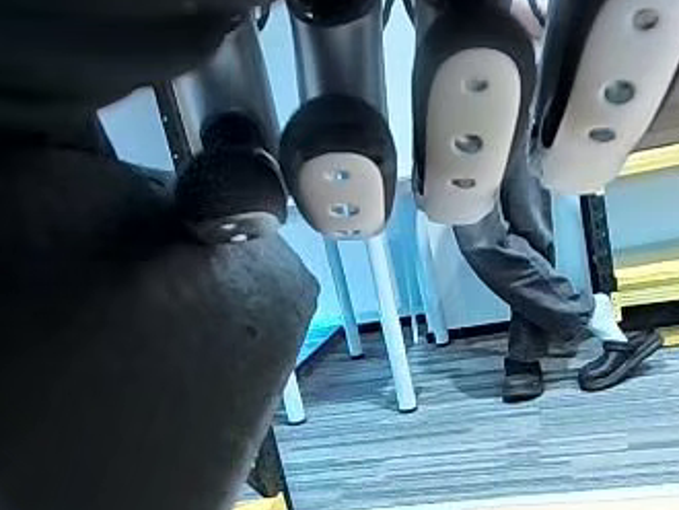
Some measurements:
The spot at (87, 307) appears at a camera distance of 9.0 cm.
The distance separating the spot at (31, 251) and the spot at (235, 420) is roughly 4.0 cm.
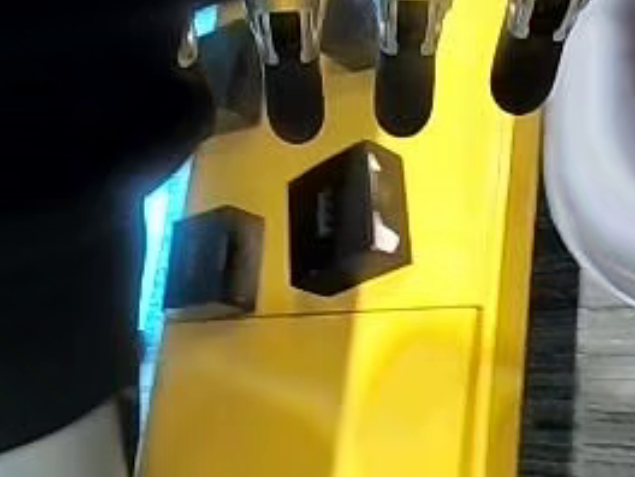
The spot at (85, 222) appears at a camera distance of 7.2 cm.
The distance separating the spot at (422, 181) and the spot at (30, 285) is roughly 62.2 cm.
